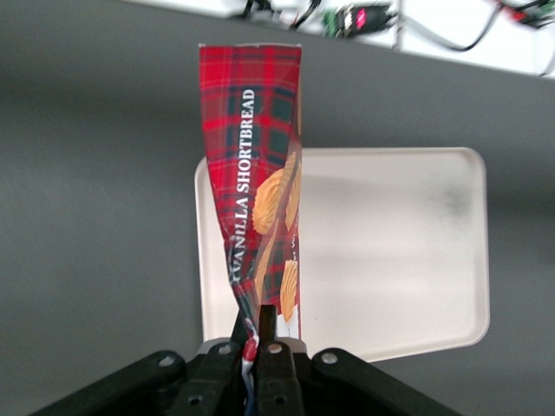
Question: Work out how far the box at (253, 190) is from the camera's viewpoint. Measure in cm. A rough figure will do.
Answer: Somewhere near 13 cm.

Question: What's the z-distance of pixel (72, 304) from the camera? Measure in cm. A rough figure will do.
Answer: The camera is 35 cm from pixel (72, 304).

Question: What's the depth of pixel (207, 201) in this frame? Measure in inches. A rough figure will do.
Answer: I'd say 15 in.

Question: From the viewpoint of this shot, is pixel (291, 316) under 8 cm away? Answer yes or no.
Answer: no

